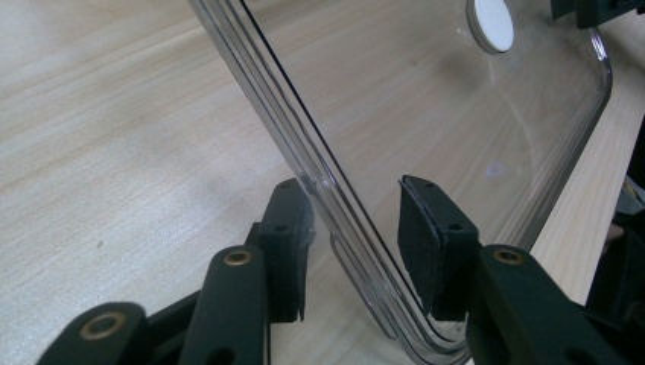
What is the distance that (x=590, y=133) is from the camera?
23.4cm

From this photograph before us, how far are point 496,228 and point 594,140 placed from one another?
0.13 meters

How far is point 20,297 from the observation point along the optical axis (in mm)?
93

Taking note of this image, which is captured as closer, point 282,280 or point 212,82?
point 282,280

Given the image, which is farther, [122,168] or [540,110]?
[540,110]

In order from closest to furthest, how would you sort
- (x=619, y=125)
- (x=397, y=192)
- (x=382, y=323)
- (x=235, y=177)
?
1. (x=382, y=323)
2. (x=235, y=177)
3. (x=397, y=192)
4. (x=619, y=125)

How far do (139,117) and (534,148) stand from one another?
223mm

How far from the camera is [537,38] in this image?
0.27 metres

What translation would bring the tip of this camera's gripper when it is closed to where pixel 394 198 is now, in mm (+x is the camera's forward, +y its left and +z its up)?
(36, -23, 0)

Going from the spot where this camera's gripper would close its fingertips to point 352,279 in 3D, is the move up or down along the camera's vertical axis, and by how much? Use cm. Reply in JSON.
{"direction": "down", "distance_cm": 2.6}

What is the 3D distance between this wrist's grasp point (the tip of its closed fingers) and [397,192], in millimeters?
46

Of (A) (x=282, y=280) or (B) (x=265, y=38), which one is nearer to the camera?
(A) (x=282, y=280)

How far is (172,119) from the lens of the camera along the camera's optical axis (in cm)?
12.9

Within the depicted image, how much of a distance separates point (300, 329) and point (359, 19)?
170mm

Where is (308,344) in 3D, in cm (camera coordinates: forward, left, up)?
(11.5, 0.5, -5.7)

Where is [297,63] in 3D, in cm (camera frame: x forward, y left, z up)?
(16.3, 1.3, 5.9)

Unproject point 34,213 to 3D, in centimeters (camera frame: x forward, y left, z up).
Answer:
(10.1, 8.9, -1.0)

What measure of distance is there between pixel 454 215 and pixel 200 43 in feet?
0.43

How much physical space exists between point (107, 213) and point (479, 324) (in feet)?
0.37

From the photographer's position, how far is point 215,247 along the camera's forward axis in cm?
11.7

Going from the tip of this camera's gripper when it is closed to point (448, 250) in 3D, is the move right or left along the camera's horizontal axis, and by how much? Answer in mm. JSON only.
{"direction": "right", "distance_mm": 18}

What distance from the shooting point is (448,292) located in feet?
0.25

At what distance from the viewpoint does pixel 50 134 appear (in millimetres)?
111

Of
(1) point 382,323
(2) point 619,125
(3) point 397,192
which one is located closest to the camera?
(1) point 382,323

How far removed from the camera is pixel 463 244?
0.241 ft

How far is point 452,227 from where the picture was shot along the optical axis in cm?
7.6

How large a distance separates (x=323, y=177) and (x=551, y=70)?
0.851 feet
